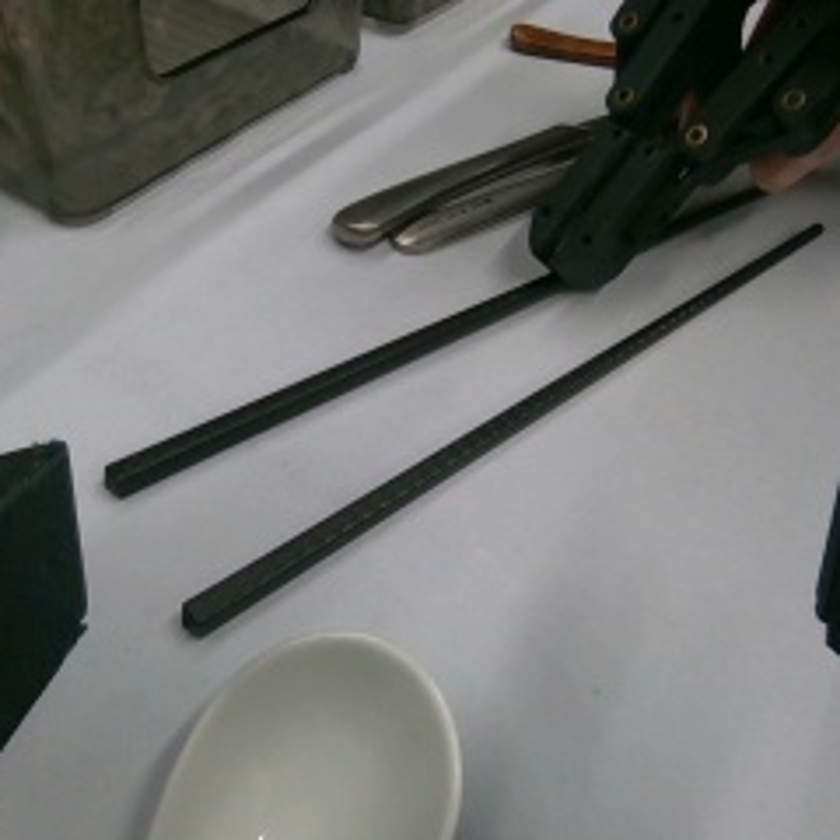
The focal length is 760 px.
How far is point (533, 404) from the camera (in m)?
0.19
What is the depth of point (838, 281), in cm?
23.9
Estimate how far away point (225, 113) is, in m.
0.25
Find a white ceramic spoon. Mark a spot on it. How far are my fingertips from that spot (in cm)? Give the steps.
Where the fingertips would meet: at (451, 463), depth ≈ 11.2 cm
White ceramic spoon: at (316, 761), depth ≈ 12.1 cm
Forward = object depth - fingertip depth = 12.1 - 11.2 = 0.9 cm
Right of the fingertips ≈ -2.1 cm
Down from the fingertips ≈ 4.8 cm
Straight-line distance = √(forward² + right² + down²) = √(0.9² + (-2.1)² + 4.8²) = 5.3 cm
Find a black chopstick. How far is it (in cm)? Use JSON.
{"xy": [253, 582], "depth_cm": 14.9}
